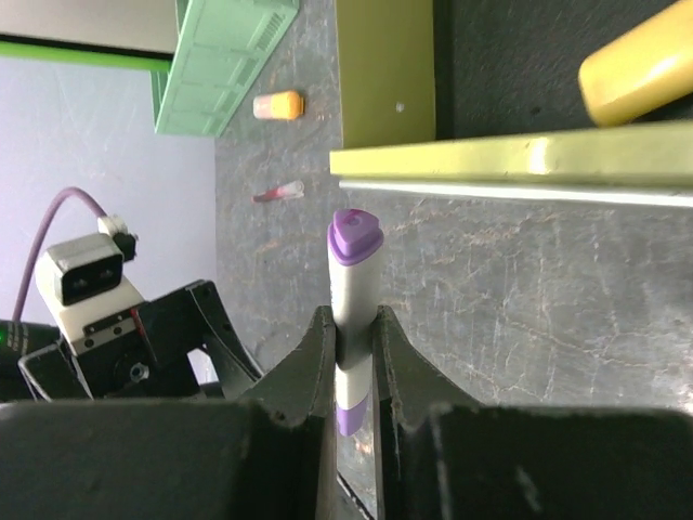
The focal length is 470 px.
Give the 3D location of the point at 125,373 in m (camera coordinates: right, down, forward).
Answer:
(-0.151, 0.077, 0.323)

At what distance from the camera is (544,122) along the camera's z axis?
7.05 inches

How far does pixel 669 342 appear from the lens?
0.154 m

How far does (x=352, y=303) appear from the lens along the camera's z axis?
11.7 cm

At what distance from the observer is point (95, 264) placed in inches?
12.23

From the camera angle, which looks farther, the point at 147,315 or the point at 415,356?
the point at 147,315

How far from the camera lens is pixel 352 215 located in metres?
0.112

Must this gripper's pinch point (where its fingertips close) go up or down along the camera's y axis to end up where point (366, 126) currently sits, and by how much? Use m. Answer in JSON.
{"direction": "up", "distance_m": 0.080}

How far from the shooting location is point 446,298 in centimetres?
25.7

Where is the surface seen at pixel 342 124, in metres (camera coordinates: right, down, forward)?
(-0.002, -0.062, 0.213)

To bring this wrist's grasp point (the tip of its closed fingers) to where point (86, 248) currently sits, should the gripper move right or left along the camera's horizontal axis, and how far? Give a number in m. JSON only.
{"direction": "left", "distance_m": 0.175}

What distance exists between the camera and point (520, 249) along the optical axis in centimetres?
20.9

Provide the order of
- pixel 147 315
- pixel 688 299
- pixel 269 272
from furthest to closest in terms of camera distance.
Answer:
pixel 269 272 → pixel 147 315 → pixel 688 299

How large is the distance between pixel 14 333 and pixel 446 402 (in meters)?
0.392

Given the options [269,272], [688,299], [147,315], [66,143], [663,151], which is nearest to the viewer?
[663,151]

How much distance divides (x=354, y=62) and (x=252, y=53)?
0.309 m

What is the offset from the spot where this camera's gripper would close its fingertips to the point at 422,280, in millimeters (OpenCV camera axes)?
(42, -5, 126)

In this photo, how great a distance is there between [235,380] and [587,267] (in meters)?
0.254

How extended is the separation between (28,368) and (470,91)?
0.299 m

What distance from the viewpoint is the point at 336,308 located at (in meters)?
0.121

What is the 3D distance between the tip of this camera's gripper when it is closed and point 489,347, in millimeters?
108

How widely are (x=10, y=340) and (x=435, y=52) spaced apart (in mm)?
359

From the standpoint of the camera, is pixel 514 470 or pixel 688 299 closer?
pixel 514 470

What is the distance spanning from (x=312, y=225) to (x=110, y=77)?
0.495m

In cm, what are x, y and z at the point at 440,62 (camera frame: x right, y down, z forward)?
(4.6, -9.6, 22.7)

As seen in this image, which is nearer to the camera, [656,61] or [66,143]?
[656,61]

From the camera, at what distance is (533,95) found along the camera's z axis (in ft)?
0.596
